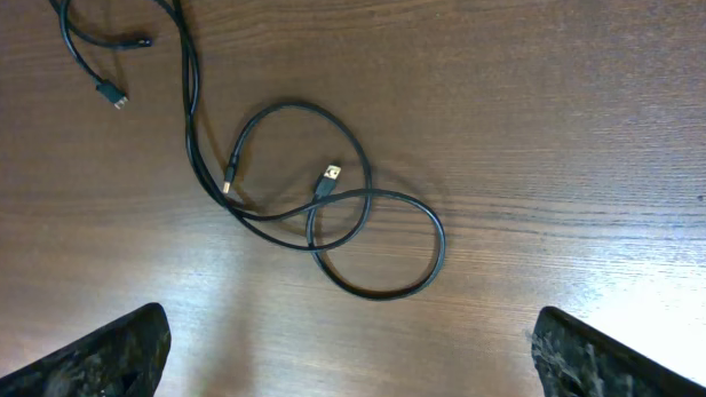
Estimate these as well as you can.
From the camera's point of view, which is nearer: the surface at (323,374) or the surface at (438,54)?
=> Going with the surface at (438,54).
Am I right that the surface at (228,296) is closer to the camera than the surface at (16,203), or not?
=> Yes.
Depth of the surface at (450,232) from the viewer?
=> Depth: 31.5 cm.
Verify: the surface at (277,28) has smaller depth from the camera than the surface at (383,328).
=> Yes.
